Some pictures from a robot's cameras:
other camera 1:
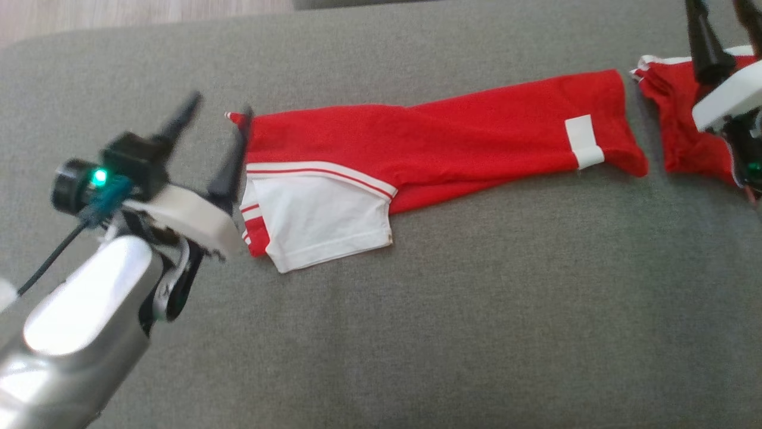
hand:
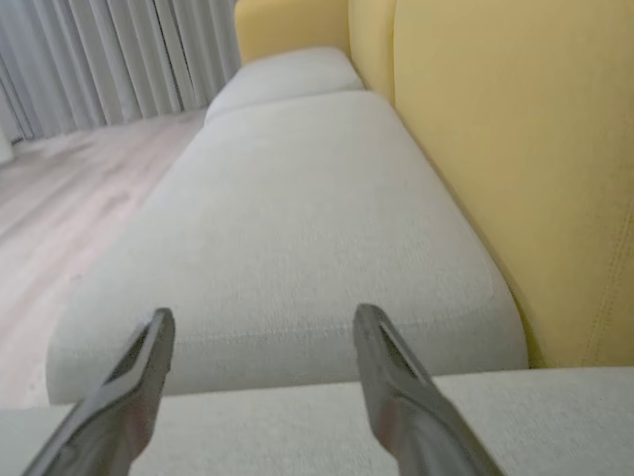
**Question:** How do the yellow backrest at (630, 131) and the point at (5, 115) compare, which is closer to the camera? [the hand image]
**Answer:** The yellow backrest at (630, 131).

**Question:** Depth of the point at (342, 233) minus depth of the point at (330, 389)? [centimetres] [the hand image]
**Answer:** Approx. 21.7 centimetres.

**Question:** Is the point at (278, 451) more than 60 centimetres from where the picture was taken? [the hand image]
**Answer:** No.

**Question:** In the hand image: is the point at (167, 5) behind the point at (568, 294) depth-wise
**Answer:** Yes.

